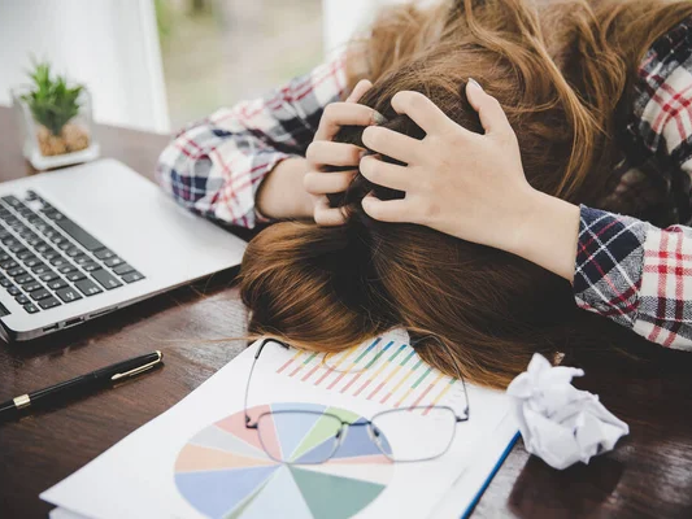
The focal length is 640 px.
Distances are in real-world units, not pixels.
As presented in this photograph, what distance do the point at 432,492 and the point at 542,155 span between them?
0.39 meters

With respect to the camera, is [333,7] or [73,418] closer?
[73,418]

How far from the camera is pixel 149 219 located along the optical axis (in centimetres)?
88

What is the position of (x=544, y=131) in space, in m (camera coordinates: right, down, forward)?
(0.21, -0.14, 0.67)

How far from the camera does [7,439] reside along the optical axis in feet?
1.69

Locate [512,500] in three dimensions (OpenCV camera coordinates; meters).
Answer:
(0.12, 0.17, 0.45)

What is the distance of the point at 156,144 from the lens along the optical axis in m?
1.18

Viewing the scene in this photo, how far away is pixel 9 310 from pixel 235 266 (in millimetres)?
240

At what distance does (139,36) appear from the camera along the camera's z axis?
1937mm

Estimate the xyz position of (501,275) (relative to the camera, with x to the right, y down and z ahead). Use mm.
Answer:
(153, 16, 623)

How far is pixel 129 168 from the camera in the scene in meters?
1.07

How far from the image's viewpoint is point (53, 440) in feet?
1.68

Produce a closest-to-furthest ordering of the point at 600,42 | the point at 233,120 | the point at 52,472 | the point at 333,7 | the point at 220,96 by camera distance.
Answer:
the point at 52,472
the point at 600,42
the point at 233,120
the point at 333,7
the point at 220,96

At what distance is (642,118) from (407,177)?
40 centimetres

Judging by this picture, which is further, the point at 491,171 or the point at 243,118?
the point at 243,118

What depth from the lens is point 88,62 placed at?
6.19ft

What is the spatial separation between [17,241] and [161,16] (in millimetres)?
2651

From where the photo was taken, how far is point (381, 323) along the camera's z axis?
0.64m

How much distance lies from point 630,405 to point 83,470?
1.44 feet

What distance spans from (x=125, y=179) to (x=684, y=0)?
33.3 inches

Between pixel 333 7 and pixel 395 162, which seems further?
pixel 333 7

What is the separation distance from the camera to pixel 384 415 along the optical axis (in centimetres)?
52

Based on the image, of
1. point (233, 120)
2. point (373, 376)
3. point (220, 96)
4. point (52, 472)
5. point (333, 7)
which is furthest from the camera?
point (220, 96)
